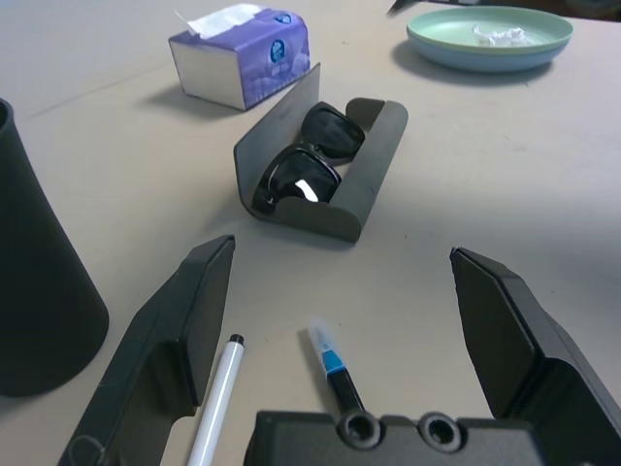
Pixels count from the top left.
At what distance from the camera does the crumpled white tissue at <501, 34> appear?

50.7 cm.

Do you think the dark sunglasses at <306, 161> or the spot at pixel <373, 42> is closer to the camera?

The dark sunglasses at <306, 161>.

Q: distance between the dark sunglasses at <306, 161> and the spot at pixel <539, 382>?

23.0 cm.

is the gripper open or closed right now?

the gripper is open, with its two fingers spread wide apart.

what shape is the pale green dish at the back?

it's round.

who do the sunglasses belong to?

i can't tell from the photo who owns them.

